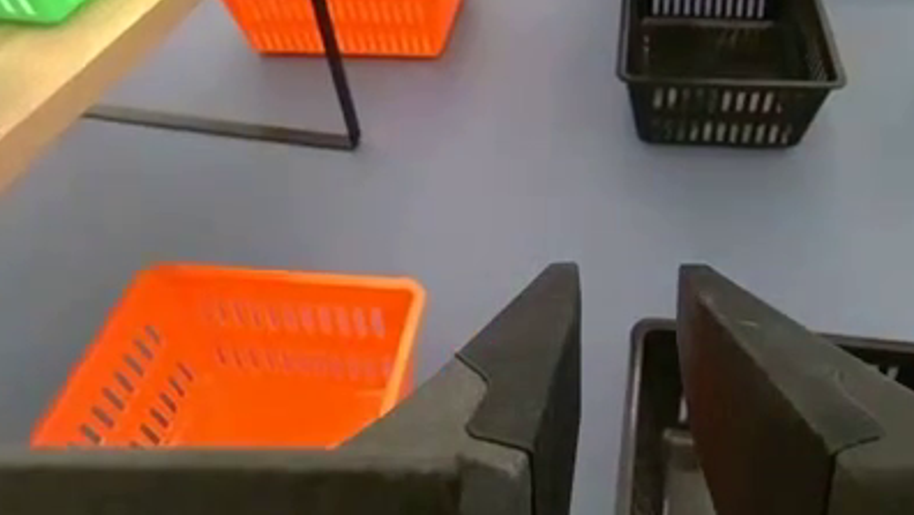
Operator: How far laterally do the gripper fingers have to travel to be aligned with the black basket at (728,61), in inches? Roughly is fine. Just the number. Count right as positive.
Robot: 4
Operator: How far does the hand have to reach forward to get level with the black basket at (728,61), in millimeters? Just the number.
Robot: 368
